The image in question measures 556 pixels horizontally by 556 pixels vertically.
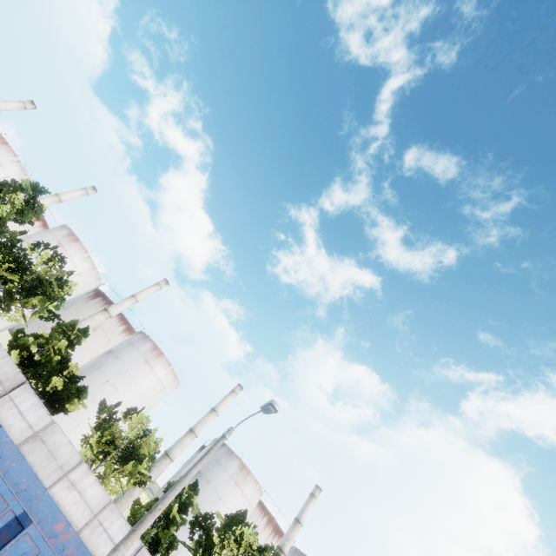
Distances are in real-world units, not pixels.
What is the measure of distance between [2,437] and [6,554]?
5908 millimetres

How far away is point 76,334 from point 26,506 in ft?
49.6

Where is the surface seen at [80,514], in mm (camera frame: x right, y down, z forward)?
(-11064, 13252, 15562)

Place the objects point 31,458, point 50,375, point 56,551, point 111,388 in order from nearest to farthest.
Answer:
point 56,551 < point 31,458 < point 50,375 < point 111,388

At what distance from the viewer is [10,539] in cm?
974

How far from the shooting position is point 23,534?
9.88m

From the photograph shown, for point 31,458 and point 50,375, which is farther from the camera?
point 50,375

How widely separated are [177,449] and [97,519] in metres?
32.8

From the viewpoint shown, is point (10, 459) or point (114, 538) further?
point (114, 538)

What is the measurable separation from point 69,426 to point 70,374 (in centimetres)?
2502

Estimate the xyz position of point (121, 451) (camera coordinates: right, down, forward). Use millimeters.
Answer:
(-12136, 13414, 21516)

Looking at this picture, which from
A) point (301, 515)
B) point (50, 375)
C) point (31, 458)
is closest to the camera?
point (31, 458)

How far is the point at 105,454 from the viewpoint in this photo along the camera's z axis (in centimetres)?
1828

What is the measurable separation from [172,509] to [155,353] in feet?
94.5

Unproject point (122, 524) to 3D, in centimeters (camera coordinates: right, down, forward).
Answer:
(-908, 1434, 1619)

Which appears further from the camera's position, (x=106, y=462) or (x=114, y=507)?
(x=106, y=462)

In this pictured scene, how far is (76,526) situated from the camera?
15.3 meters

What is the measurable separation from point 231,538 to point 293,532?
34.2m

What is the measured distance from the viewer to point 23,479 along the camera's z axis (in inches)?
523

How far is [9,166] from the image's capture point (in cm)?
4972

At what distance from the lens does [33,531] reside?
10031mm

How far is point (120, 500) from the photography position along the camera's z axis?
39.2 m

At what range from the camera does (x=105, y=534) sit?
15.7 m
